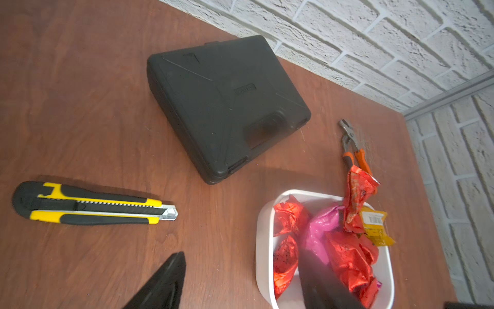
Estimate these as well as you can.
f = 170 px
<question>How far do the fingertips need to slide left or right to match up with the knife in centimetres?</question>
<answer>I'd say 18.1 cm left.</answer>
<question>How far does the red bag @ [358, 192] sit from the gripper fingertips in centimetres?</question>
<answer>I estimate 26.3 cm.</answer>
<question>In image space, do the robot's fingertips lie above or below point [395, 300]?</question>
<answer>The robot's fingertips appear above point [395, 300] in the photo.</answer>
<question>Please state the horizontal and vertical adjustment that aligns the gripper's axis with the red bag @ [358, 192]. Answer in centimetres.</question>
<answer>It's 18.7 cm right and 8.5 cm down in the gripper's frame.</answer>
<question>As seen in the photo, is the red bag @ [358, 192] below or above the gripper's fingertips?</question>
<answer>In the photo, the red bag @ [358, 192] is above the gripper's fingertips.</answer>
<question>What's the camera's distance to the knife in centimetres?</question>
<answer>About 20.7 cm from the camera.</answer>
